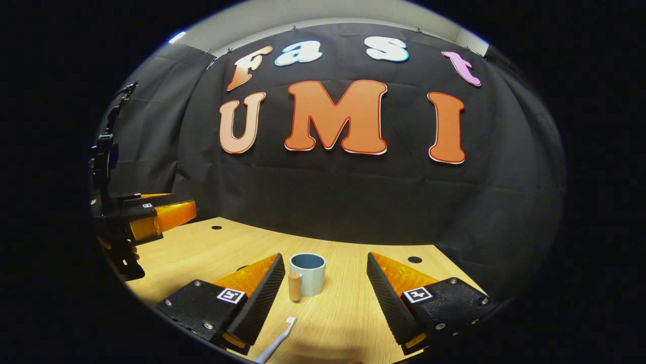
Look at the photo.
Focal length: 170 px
the depth at the point at (414, 214)?
A: 28.9 centimetres
B: 51.8 centimetres
Answer:
B
the depth at the point at (297, 90)?
A: 52.0 centimetres
B: 147.5 centimetres
C: 87.6 centimetres
D: 248.4 centimetres
Answer:
A
the depth at the point at (239, 210)?
A: 309.7 centimetres
B: 74.5 centimetres
C: 151.9 centimetres
D: 631.5 centimetres
Answer:
B
